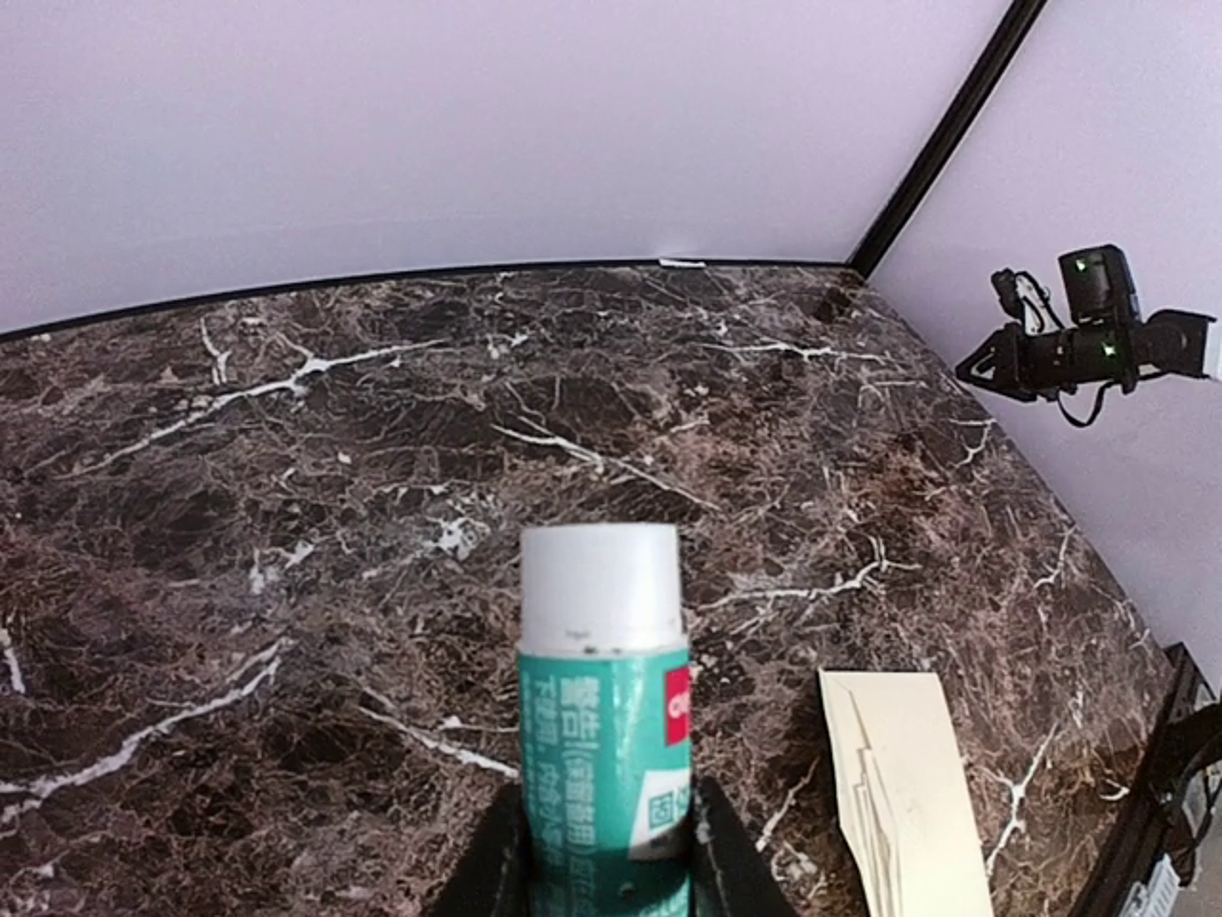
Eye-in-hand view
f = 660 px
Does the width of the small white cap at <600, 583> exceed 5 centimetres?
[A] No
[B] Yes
A

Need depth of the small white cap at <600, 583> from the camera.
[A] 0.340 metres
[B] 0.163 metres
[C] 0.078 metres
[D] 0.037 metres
C

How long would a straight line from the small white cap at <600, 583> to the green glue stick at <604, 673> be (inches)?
0.4 inches

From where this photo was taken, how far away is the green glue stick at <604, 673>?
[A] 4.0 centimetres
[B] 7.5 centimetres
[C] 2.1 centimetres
B

